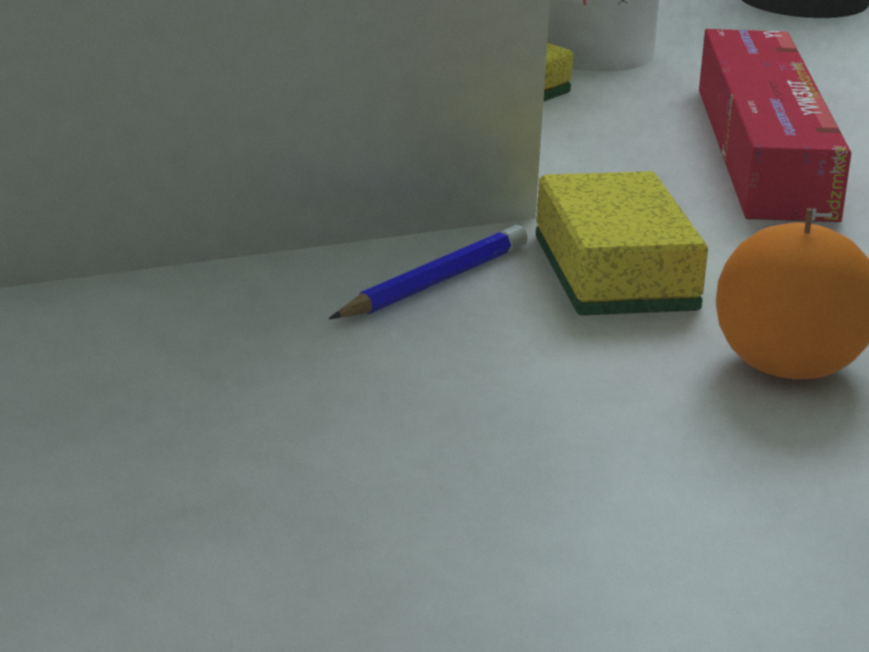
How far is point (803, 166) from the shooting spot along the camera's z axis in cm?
95.4

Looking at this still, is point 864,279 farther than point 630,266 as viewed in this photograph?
No

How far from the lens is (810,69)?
118.0 centimetres

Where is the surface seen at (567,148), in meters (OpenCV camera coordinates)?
(0.071, -0.094, 1.045)

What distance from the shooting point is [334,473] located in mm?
734

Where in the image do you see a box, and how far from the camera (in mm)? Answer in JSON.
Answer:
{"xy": [773, 126], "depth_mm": 977}

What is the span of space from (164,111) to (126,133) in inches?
0.75

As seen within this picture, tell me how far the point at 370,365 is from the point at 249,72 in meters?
0.15

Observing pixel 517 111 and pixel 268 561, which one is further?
pixel 517 111

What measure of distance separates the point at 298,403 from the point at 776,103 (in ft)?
1.17

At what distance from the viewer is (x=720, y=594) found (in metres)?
0.67

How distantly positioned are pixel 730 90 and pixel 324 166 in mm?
245

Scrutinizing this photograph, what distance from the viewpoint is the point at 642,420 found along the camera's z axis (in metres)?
0.78

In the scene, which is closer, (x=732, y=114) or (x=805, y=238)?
(x=805, y=238)

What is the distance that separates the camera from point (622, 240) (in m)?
0.86

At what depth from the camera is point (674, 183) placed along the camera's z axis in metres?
1.01

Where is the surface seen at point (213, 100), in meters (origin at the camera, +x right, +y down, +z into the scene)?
(-0.098, -0.100, 0.867)

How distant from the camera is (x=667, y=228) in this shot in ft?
2.86
